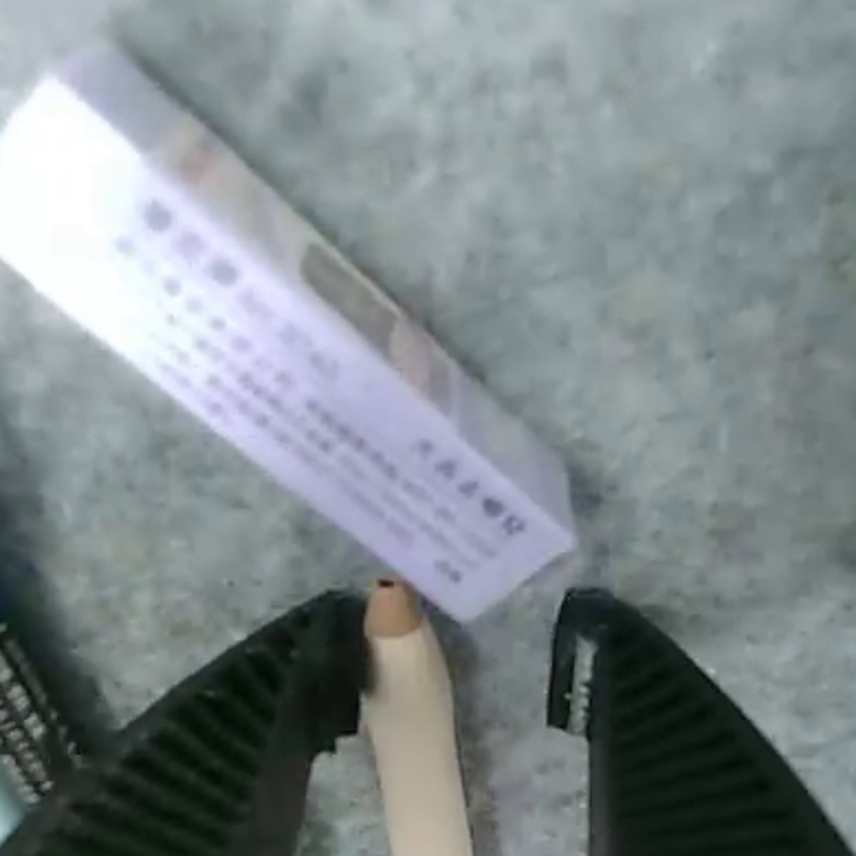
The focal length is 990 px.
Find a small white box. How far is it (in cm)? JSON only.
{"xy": [102, 194], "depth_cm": 8.5}
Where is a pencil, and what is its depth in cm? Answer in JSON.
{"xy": [410, 729], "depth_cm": 13.3}
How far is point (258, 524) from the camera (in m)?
0.12
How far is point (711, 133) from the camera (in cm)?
9.5
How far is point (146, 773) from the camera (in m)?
0.10
